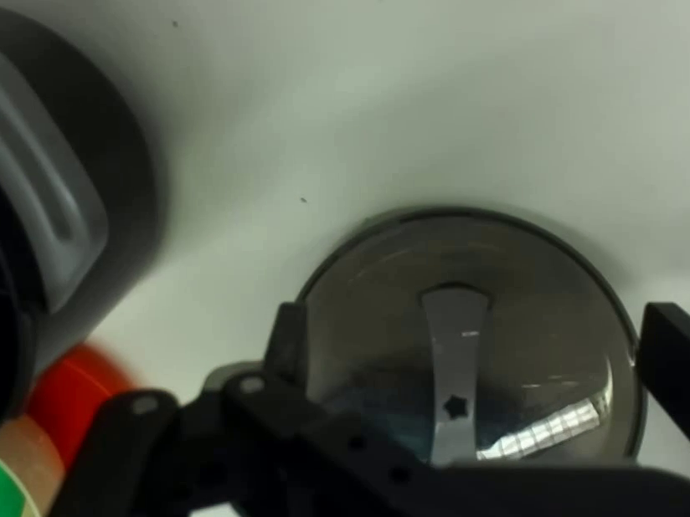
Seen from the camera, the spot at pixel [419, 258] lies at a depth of 19.4 cm.
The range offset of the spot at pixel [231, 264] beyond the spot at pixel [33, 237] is 8.2 cm.
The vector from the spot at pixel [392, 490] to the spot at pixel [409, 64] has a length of 12.8 cm.
